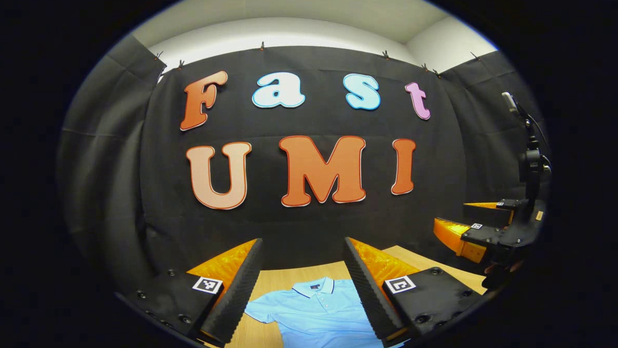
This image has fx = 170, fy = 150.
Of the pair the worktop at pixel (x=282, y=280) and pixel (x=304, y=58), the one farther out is pixel (x=304, y=58).
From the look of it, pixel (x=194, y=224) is 626 mm from the camera.
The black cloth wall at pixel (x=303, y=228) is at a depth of 713 mm.
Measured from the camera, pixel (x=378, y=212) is 774 mm away.
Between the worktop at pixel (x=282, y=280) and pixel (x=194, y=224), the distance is 510 mm.
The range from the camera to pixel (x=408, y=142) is 813 mm.
